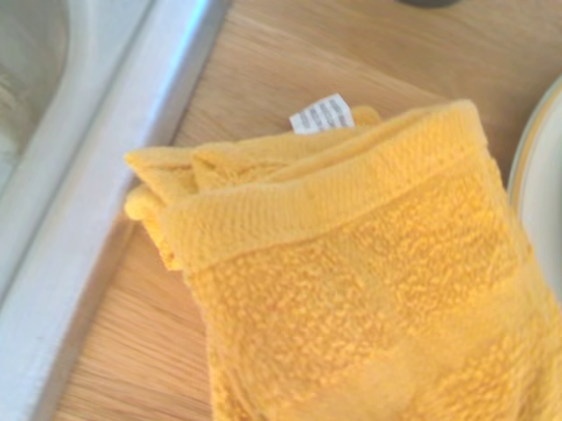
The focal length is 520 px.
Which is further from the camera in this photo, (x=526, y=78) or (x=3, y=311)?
(x=526, y=78)

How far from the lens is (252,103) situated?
0.703 ft

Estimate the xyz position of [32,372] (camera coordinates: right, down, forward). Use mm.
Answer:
(-78, 48, 161)

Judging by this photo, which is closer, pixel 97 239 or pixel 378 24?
pixel 97 239

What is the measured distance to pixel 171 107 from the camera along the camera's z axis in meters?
0.200

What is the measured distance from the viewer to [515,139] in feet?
0.800

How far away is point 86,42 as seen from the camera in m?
0.200

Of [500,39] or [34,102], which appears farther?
[500,39]

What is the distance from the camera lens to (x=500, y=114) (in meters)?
0.246

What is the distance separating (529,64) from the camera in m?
0.260

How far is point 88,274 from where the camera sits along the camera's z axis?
0.569 feet

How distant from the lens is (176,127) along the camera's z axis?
20.2 cm

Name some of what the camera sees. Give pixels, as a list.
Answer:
- small white tag (321,114)

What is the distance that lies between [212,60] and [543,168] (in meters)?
0.147

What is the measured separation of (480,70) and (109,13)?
167 millimetres

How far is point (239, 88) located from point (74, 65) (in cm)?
6.2

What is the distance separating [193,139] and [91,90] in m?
0.040

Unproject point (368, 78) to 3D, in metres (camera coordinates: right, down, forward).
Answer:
(0.035, -0.060, 0.233)
